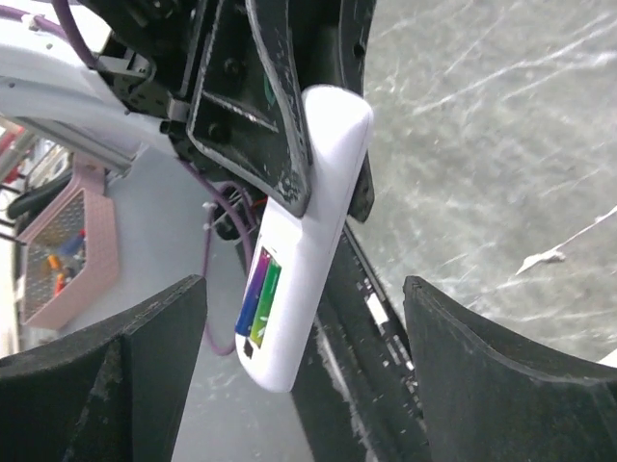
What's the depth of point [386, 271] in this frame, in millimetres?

387 mm or so.

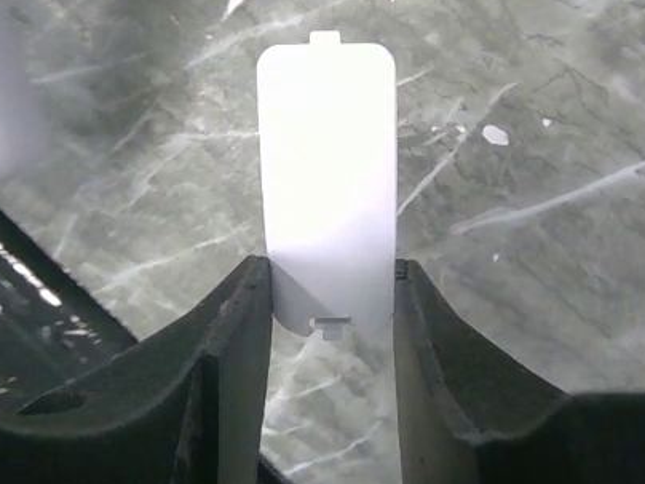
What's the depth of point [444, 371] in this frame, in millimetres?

84 mm or so.

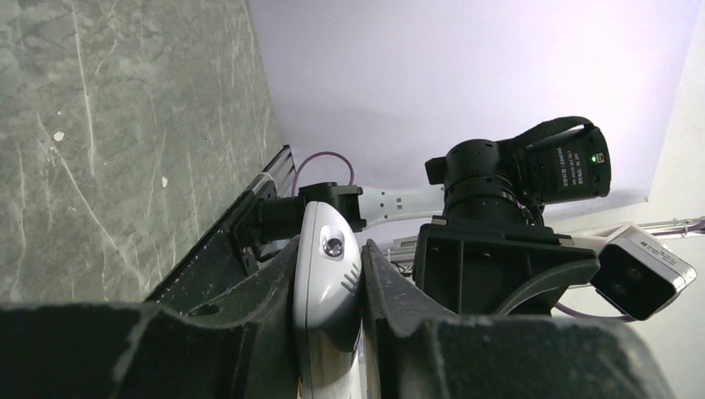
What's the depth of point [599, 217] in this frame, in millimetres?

870 mm or so.

